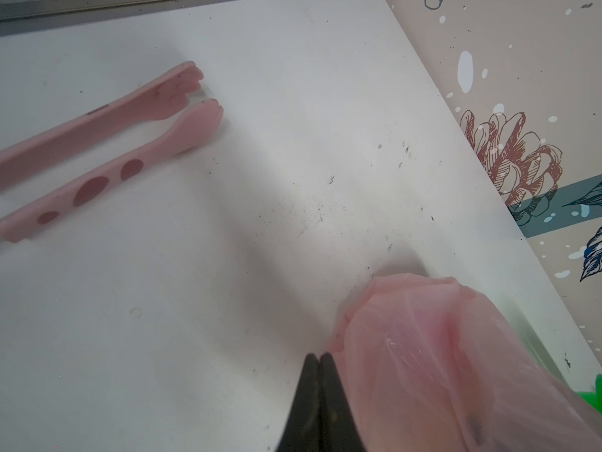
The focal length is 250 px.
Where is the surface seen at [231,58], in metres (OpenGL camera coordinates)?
(-0.062, 0.142, -0.232)

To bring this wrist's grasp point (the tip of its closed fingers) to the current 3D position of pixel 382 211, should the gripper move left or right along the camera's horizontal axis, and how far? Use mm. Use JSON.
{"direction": "right", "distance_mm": 90}

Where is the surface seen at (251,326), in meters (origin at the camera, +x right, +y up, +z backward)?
(-0.034, -0.066, -0.183)

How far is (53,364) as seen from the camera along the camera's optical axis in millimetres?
131

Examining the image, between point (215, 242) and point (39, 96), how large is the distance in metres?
0.124

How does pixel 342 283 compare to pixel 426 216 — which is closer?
pixel 342 283

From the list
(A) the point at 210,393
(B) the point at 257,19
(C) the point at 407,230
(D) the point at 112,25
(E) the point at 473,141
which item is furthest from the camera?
(E) the point at 473,141

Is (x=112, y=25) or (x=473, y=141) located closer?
(x=112, y=25)

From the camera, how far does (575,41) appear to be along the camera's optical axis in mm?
351

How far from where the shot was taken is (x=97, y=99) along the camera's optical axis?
0.169 metres

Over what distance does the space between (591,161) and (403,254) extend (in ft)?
1.427

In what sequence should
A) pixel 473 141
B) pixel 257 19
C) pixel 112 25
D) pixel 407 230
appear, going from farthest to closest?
1. pixel 473 141
2. pixel 407 230
3. pixel 257 19
4. pixel 112 25

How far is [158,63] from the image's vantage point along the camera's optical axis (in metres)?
0.195

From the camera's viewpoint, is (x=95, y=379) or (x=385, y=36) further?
(x=385, y=36)

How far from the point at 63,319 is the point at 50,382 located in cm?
2.6

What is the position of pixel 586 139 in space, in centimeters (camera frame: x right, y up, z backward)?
(49.3, 14.0, -40.2)

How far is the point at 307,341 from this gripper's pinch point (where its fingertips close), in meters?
0.113

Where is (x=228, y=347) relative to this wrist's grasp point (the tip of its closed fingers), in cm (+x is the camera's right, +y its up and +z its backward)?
(-5.3, -2.6, -7.7)

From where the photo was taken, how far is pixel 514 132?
0.453 metres

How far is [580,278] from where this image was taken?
1.730 ft

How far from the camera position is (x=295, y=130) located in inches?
9.88

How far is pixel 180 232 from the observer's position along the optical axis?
174 mm

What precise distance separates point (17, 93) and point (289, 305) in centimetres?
20.2

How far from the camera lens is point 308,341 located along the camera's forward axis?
20.3cm

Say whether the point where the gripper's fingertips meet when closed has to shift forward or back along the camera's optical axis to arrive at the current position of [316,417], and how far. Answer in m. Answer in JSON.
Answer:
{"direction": "back", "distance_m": 0.028}

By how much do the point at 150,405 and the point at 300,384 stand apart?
0.378 feet

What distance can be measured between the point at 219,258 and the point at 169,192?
0.173 ft
